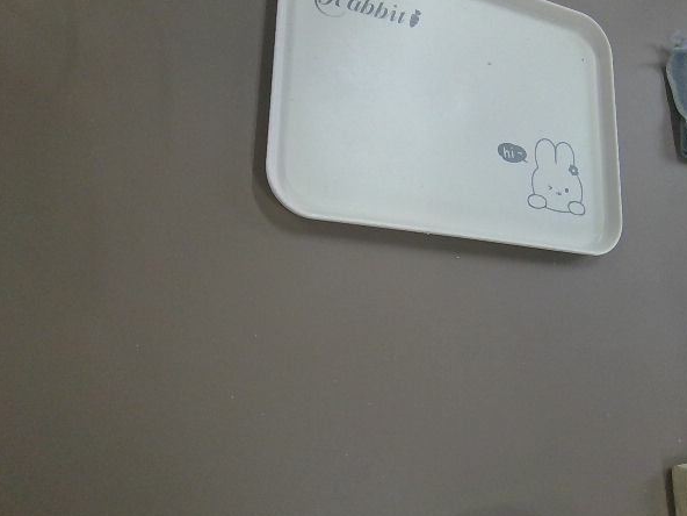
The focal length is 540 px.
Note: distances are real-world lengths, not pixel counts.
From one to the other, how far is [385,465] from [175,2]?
33.9 centimetres

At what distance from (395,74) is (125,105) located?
195 mm

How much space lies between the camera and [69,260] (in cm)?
31.3

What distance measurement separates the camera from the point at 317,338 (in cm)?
35.8

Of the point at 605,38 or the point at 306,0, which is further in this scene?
the point at 605,38

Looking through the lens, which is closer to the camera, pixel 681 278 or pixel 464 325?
pixel 464 325

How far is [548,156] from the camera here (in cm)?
45.1

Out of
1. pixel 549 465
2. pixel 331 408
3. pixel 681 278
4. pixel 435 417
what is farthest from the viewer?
pixel 681 278

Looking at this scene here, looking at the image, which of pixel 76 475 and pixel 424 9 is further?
pixel 424 9

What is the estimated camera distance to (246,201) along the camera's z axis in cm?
35.5

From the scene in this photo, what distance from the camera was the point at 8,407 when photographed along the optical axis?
291 millimetres

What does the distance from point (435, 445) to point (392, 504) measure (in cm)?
4.9

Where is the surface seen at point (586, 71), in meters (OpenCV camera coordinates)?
(0.220, -0.169, 0.483)

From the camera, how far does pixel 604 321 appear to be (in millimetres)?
447

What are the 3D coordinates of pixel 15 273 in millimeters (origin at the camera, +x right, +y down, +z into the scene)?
(-183, 9, 302)

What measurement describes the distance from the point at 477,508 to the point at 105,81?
37.8cm

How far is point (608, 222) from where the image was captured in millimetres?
461

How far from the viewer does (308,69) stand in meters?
0.386

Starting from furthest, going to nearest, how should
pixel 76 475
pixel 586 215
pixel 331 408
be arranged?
pixel 586 215 → pixel 331 408 → pixel 76 475

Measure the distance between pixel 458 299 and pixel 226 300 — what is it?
0.560 feet

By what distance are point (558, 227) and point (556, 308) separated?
67 millimetres

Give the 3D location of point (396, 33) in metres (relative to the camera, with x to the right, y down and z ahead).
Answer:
(0.041, -0.175, 0.417)

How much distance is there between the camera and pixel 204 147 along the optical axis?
351 millimetres
